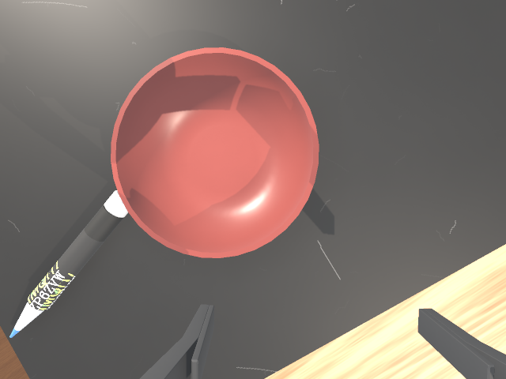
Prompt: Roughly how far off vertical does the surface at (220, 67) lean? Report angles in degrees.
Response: Around 25°.

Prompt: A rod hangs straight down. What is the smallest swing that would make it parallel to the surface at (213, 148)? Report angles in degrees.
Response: Around 90°.

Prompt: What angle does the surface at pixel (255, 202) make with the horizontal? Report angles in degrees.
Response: Around 32°.

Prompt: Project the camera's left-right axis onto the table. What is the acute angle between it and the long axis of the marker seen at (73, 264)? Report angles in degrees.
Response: Around 50°.

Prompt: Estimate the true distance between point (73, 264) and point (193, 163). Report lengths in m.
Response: Around 0.102 m.

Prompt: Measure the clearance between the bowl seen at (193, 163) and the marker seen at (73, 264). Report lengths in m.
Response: Around 0.015 m.

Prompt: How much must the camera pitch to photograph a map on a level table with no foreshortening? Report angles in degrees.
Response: Around 4°.

